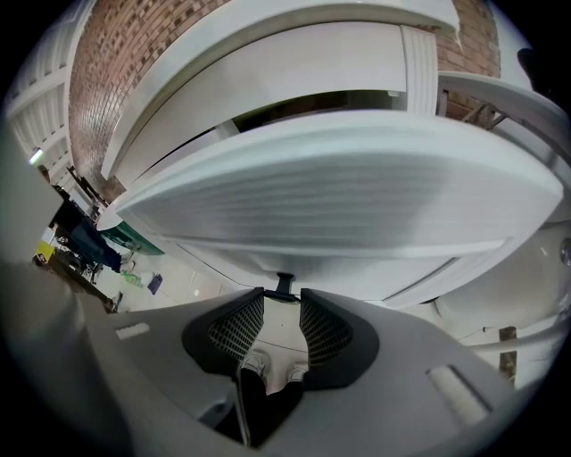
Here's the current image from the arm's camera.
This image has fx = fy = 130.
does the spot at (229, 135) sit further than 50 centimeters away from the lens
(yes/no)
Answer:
no
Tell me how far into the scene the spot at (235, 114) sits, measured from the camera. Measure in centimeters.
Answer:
about 17.9 centimeters
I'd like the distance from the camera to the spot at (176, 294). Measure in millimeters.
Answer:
about 780 millimeters
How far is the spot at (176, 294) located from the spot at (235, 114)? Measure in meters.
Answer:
about 1.177 meters
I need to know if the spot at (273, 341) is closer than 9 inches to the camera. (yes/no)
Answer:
no
